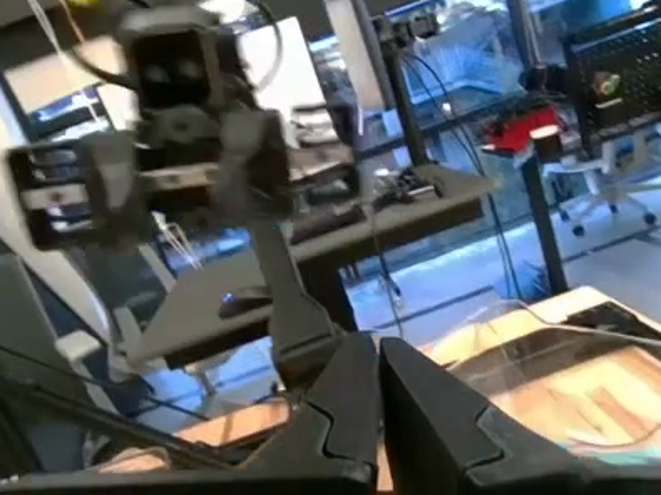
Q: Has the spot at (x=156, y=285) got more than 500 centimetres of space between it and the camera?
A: no
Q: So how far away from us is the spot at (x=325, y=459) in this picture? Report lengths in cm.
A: It's 5.9 centimetres away.
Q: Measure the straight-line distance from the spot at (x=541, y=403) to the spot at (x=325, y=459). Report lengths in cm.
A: approx 59.3 centimetres
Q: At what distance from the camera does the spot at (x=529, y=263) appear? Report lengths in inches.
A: Around 120.8 inches.
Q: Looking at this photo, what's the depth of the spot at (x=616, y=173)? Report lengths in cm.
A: About 324.6 centimetres.
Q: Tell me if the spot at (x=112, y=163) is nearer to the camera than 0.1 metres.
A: no
